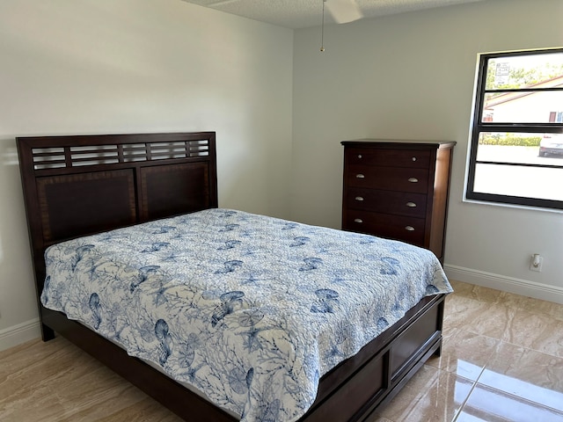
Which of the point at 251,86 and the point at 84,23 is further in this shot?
the point at 251,86

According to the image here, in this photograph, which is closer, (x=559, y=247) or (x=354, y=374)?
(x=354, y=374)

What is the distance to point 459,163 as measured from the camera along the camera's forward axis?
359 cm

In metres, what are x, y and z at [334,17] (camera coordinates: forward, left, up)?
(3.88, -0.48, 1.73)

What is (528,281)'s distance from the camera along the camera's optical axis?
3.44 m

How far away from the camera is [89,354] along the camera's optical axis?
2.48 metres

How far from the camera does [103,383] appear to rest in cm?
235

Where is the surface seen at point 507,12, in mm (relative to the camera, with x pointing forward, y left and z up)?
(3219, -1676, 1473)

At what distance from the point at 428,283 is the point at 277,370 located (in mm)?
1264

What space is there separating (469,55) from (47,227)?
10.8ft

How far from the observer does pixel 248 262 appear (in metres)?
2.25

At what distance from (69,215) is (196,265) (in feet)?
3.64

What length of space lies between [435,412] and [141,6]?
318 centimetres

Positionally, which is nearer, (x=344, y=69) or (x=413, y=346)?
(x=413, y=346)

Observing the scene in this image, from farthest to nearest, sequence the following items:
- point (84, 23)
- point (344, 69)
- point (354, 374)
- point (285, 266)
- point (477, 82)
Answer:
point (344, 69) → point (477, 82) → point (84, 23) → point (285, 266) → point (354, 374)

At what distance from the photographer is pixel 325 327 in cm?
166

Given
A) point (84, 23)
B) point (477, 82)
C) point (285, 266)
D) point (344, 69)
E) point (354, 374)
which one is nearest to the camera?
point (354, 374)

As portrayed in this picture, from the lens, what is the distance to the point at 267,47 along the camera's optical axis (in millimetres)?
4172

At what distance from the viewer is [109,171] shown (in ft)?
9.71

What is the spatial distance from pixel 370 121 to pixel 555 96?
1456 millimetres

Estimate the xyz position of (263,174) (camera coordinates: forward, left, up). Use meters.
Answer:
(4.39, 0.18, 0.37)

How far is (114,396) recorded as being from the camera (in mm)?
2252

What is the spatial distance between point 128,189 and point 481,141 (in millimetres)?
2814
